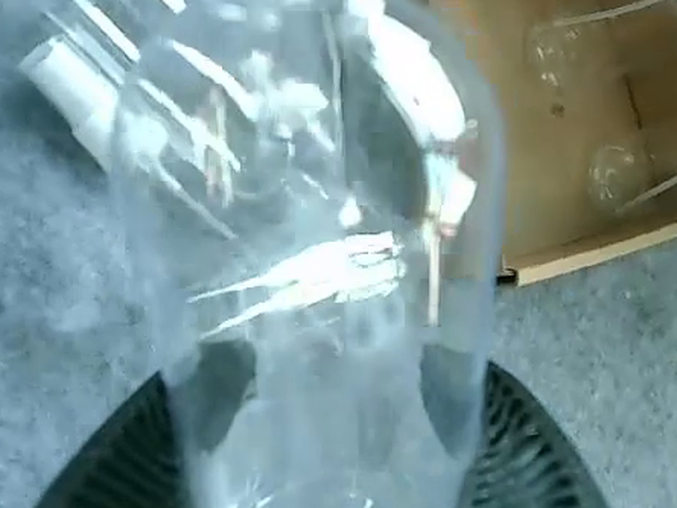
camera to the surface at (591, 260) distance pls
Round it.
Answer:
~27 cm
Find the real distance, not the image one, between the surface at (572, 259) and the surface at (610, 120). Round it.
Answer:
~12 cm
Check whether the distance from the camera to the surface at (69, 393) is below 30 cm. Write 1 for yes and 0 for no.
Answer:
1
How far is it from the surface at (603, 110) over to the surface at (595, 352)? Round it.
Answer:
~12 cm
camera to the surface at (572, 259) distance pls
Round it.
Answer:
~26 cm
What's the distance from my viewpoint to the surface at (595, 352)? Round it.
Answer:
~32 cm
Would you say the surface at (603, 110) sits under 64 cm away from the camera? Write 1 for yes and 0 for no.
Answer:
1
